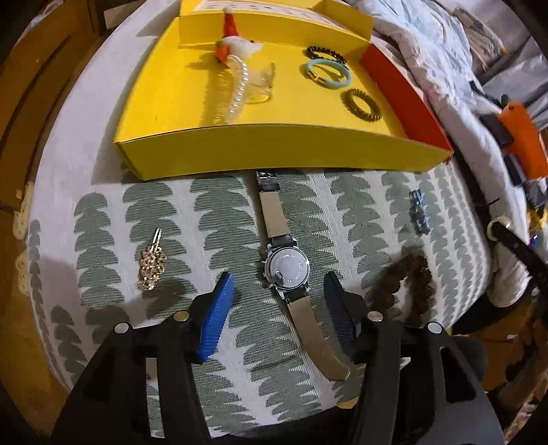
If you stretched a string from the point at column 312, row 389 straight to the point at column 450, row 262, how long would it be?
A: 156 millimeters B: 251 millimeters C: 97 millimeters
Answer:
B
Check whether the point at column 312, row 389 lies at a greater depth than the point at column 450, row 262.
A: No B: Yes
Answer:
A
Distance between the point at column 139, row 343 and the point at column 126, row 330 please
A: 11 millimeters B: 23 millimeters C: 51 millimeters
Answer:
A
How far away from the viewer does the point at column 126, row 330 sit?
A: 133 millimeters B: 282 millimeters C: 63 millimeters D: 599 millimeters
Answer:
C
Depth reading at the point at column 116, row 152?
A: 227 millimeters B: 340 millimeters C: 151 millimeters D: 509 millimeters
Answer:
C
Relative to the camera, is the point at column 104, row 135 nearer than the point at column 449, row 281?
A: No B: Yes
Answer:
B
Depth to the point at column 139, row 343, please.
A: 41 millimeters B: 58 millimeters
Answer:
B
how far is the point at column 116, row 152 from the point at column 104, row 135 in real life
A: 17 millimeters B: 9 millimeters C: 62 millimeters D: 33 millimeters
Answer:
D
